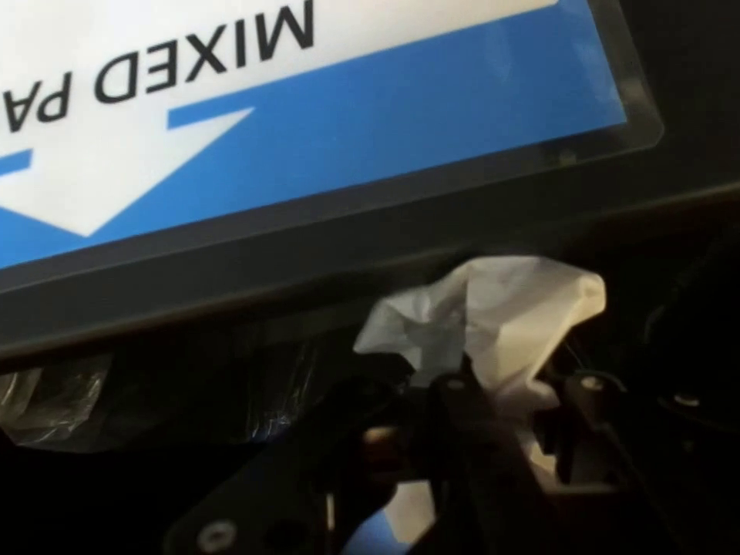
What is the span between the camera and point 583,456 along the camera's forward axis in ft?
0.362

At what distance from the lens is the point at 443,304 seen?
143 mm

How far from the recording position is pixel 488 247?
0.130 m

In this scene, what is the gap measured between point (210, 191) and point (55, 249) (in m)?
0.048

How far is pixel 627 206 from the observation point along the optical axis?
12.2cm

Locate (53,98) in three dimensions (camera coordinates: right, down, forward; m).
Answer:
(-0.098, -0.055, 0.181)

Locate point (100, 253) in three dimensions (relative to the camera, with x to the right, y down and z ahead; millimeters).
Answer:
(-72, -7, 156)

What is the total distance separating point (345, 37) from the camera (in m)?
0.158

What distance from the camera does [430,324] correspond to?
0.485 ft

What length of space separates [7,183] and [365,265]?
116mm

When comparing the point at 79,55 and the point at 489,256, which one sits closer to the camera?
the point at 489,256

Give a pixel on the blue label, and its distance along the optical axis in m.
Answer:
(398,116), 0.145 m

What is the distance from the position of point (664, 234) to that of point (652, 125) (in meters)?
0.025

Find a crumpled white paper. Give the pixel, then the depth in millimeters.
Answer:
[521,308], 135 millimeters

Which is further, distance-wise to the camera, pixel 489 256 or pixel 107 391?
pixel 107 391

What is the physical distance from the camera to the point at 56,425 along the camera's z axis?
0.340m

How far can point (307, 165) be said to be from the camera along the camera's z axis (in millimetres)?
147

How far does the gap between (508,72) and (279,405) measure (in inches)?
17.43

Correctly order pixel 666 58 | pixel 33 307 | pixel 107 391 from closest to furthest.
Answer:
pixel 666 58 → pixel 33 307 → pixel 107 391
